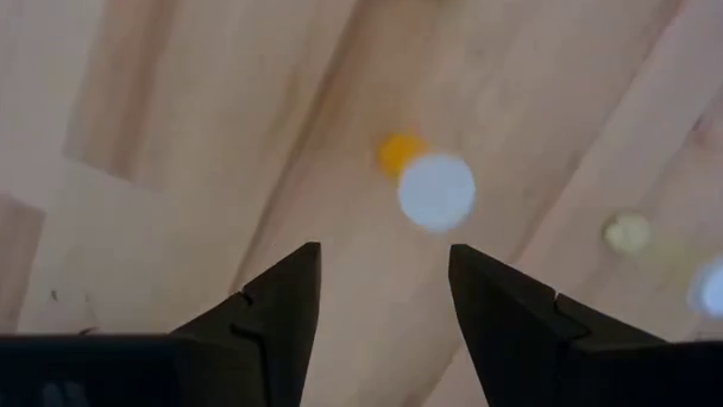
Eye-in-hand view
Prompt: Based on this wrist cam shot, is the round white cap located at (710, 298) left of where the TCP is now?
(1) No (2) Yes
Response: (1)

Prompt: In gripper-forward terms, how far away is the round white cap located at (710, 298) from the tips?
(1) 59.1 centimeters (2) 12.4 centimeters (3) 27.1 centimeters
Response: (2)

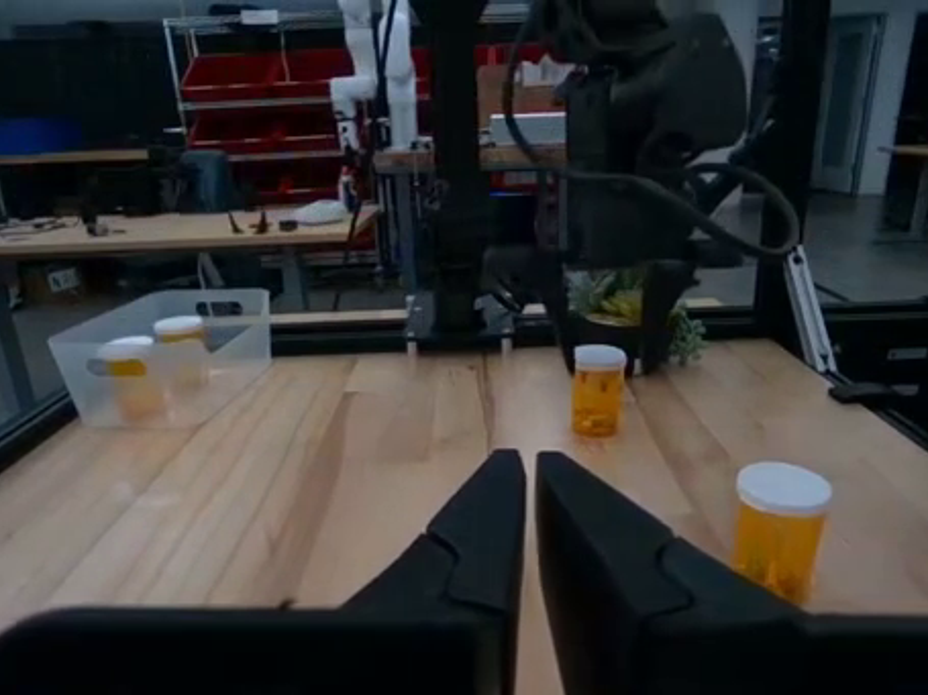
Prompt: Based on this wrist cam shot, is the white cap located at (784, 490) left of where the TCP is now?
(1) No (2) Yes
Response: (1)

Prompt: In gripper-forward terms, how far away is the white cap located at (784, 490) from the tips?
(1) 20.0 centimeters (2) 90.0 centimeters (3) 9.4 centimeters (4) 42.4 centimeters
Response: (1)

